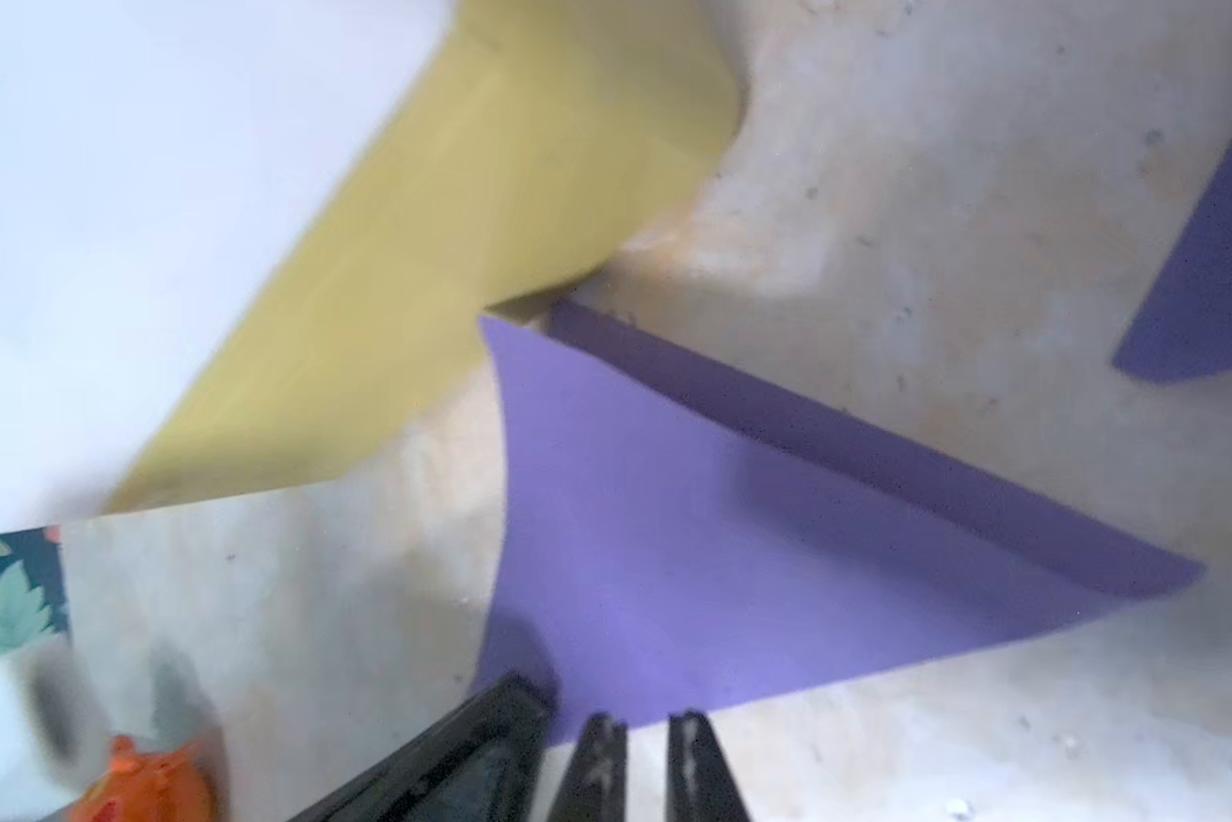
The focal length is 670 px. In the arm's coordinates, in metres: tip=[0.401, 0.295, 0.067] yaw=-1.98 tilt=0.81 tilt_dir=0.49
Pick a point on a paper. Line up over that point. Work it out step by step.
Paper: at (744, 547)
Where the gripper would land: (797, 635)
Error right in the image: about -0.010 m
Error up in the image: about 0.015 m
Image right, in the arm's axes = (cos(yaw), sin(yaw)) = (cos(-1.98), sin(-1.98)) = (-0.398, -0.917)
Image up, in the arm's axes = (-sin(yaw), cos(yaw)) = (0.917, -0.398)
Move = error right * image right + error up * image up = -0.010 * (-0.398, -0.917) + 0.015 * (0.917, -0.398) = (0.018, 0.003) m
New position = tip + move = (0.401, 0.295) + (0.018, 0.003) = (0.419, 0.298) m
Distance to move = sqrt(0.018^2 + 0.003^2) = 0.018 m
Lined up already (within 0.02 m)? 0.018 < 0.02, so yes
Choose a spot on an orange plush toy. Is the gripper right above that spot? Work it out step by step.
Orange plush toy: at (147, 813)
Where the gripper would land: (797, 635)
Error right in the image: about -0.292 m
Error up in the image: about -0.134 m
Image right, in the arm's axes = (cos(yaw), sin(yaw)) = (cos(-1.98), sin(-1.98)) = (-0.398, -0.917)
Image up, in the arm's axes = (-sin(yaw), cos(yaw)) = (0.917, -0.398)
Move = error right * image right + error up * image up = -0.292 * (-0.398, -0.917) + (-0.134) * (0.917, -0.398) = (-0.007, 0.321) m
New position = tip + move = (0.401, 0.295) + (-0.007, 0.321) = (0.394, 0.616) m
Distance to move = sqrt((-0.007)^2 + 0.321^2) = 0.321 m
Lined up (within 0.02 m)? 0.321 >= 0.02, so no
